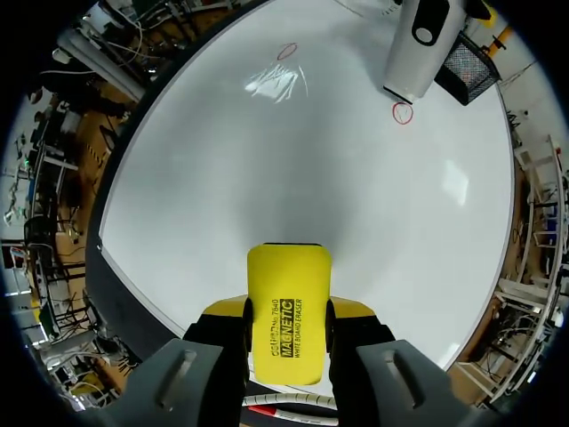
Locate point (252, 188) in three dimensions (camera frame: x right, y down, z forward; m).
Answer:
(-0.034, -0.027, 0.167)

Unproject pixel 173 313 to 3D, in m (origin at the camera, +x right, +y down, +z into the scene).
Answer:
(-0.134, 0.112, 0.167)

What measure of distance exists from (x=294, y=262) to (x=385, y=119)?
0.174 meters

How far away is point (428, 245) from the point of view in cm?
15.1

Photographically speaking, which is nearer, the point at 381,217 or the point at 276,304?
the point at 276,304

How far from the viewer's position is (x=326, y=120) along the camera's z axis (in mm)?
165

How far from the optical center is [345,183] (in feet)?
0.527

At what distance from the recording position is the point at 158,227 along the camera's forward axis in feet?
0.569

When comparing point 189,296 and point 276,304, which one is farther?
point 189,296

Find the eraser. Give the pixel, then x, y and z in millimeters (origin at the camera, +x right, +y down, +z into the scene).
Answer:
[288,307], at (0, 47, 91)

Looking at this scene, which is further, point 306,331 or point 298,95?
point 298,95

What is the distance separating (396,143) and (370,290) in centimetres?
14.7

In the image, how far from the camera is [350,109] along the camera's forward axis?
0.537 feet

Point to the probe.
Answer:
[423, 45]

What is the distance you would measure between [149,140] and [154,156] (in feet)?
0.105

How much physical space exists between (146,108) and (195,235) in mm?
227

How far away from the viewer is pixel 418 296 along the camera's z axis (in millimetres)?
149

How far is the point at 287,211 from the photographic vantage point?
0.536ft

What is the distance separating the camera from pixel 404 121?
0.520 ft
